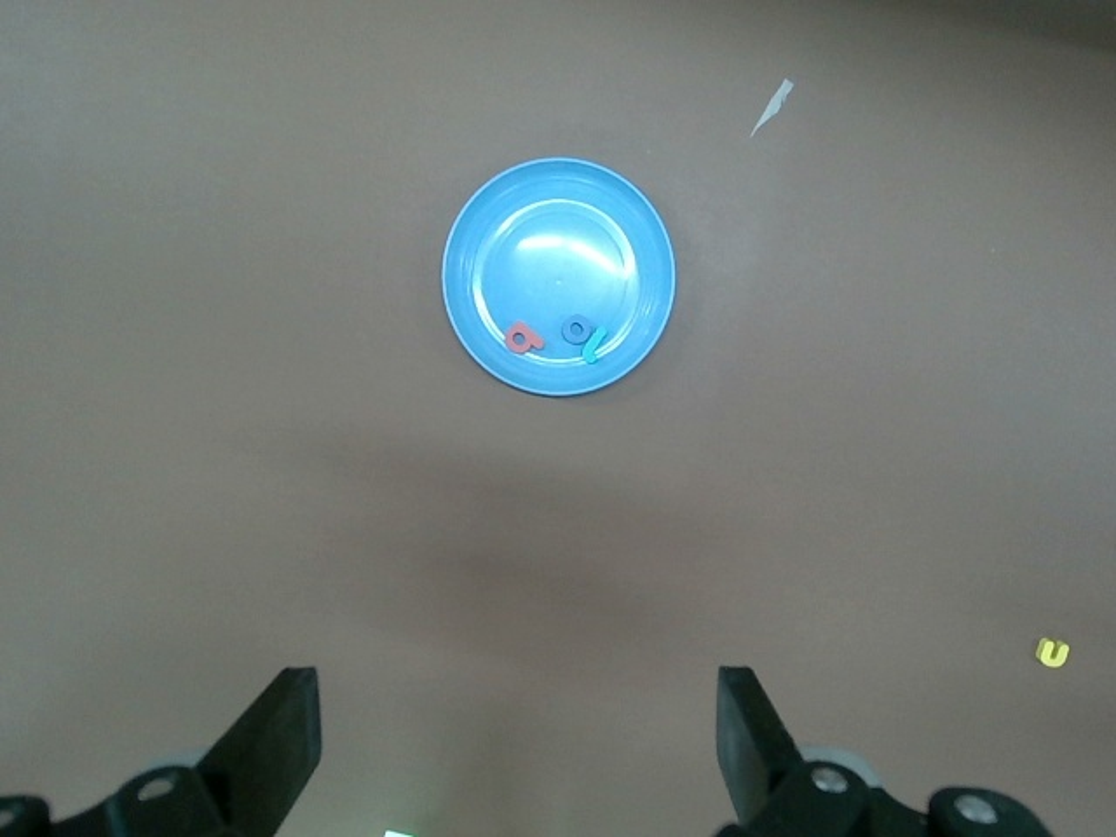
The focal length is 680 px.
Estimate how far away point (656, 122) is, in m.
0.57
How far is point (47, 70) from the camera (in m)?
0.58
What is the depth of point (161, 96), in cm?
58.0
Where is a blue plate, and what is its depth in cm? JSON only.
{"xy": [558, 210], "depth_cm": 57.9}
